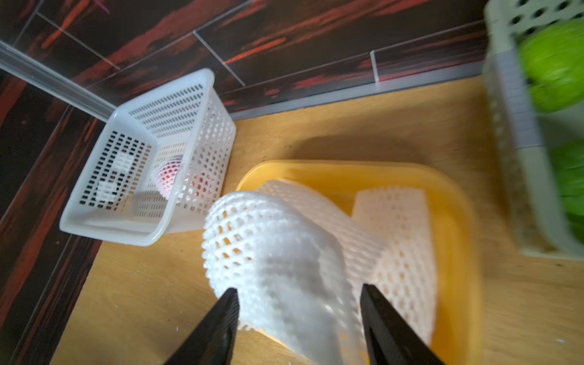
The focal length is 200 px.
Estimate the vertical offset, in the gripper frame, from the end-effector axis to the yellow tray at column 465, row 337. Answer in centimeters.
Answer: Down: 6.4 cm
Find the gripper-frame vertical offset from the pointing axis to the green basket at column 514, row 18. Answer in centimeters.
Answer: Up: 13.1 cm
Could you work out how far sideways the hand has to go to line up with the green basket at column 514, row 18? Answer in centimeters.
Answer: Right: 20.5 cm
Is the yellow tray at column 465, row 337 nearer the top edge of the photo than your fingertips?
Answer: No
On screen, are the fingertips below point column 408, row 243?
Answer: Yes
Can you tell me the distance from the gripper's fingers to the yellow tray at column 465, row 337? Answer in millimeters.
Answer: About 133 mm
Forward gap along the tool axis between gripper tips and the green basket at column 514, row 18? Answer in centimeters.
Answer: About 17.5 cm
